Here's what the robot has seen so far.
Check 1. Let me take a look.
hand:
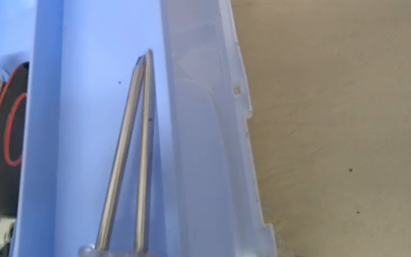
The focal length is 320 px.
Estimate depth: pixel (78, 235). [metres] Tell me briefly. Measured from the camera, pixel (78, 235) is 0.119 m away.
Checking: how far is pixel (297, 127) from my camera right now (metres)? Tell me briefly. Pixel (297, 127) has a depth from the camera of 0.221 m.
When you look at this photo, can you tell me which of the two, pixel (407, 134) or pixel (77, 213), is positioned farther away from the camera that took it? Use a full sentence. Comparing pixel (407, 134) with pixel (77, 213), the object at greater depth is pixel (407, 134).
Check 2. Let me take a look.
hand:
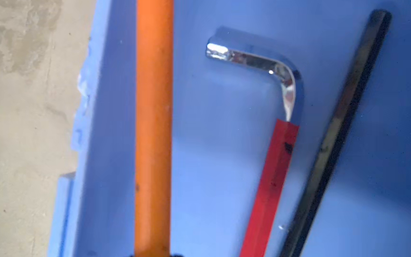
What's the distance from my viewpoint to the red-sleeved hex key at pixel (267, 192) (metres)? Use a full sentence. From the look of it, the red-sleeved hex key at pixel (267, 192) is 0.167 m from the camera.
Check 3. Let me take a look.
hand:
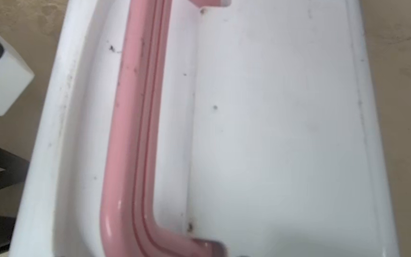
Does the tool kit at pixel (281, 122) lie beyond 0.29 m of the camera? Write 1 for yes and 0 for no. 0
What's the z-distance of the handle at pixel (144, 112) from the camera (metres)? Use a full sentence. The camera depth at the handle at pixel (144, 112) is 0.112 m.
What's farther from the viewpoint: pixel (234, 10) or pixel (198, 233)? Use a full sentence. Between pixel (234, 10) and pixel (198, 233), the more distant from the lens is pixel (234, 10).
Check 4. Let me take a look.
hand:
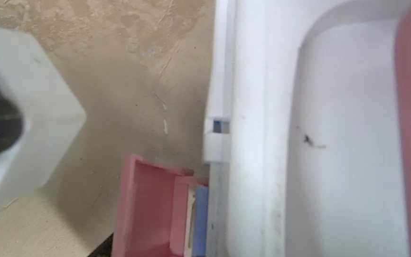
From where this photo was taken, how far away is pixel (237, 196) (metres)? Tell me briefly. Pixel (237, 196) sits 0.101 m from the camera.
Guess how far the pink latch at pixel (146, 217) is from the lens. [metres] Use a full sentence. The z-distance from the camera to the pink latch at pixel (146, 217) is 0.152 m.
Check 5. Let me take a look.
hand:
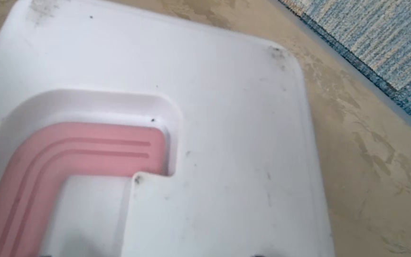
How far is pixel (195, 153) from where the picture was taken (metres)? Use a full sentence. From where the picture was taken, pixel (195, 153) is about 0.121 m away.
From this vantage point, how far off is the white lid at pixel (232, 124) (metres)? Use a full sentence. The range from the camera to the white lid at pixel (232, 124) is 0.132 m.
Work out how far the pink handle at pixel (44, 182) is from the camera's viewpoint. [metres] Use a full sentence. The z-distance from the camera to the pink handle at pixel (44, 182) is 0.108 m.
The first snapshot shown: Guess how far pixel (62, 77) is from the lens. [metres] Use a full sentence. From where the picture was taken, pixel (62, 77) is about 0.139 m away.
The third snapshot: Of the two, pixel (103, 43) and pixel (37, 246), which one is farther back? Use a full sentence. Measured from the camera, the farther of pixel (103, 43) and pixel (37, 246) is pixel (103, 43).
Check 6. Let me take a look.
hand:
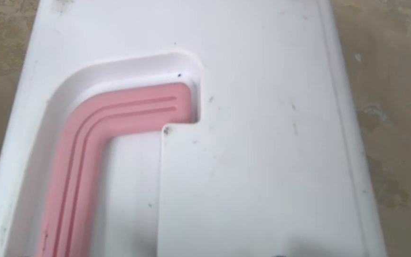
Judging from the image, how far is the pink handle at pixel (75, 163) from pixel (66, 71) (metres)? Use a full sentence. Measured point to point, the pink handle at pixel (75, 163) and pixel (66, 71) are 0.037 m apart.
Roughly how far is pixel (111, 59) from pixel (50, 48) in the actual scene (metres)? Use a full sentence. The real-world distance between pixel (111, 59) and pixel (50, 48) is approximately 0.029 m.
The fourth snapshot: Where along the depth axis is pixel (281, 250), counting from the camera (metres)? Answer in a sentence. The distance from the camera to pixel (281, 250) comes out to 0.094 m.
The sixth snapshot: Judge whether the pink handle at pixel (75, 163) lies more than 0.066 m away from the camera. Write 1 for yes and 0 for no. 1
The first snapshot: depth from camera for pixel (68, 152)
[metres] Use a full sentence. From where the picture was taken, pixel (68, 152) is about 0.130 m away.
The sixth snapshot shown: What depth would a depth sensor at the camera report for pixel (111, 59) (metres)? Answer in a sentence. The distance from the camera to pixel (111, 59) comes out to 0.131 m.
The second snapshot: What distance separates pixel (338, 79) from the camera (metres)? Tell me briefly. Pixel (338, 79) appears at a camera distance of 0.165 m.
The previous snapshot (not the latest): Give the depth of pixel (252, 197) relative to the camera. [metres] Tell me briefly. The z-distance from the camera to pixel (252, 197) is 0.121 m.
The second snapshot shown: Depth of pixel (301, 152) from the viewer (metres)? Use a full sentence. From where the picture was taken, pixel (301, 152) is about 0.168 m away.
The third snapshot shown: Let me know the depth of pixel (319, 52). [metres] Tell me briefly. The image puts pixel (319, 52) at a depth of 0.144 m.
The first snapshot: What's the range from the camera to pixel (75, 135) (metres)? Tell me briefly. Pixel (75, 135) sits 0.131 m from the camera.
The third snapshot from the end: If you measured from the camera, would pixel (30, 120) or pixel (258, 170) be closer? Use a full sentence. Out of pixel (30, 120) and pixel (258, 170), closest to the camera is pixel (30, 120).
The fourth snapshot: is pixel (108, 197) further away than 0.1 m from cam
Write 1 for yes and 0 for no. 1
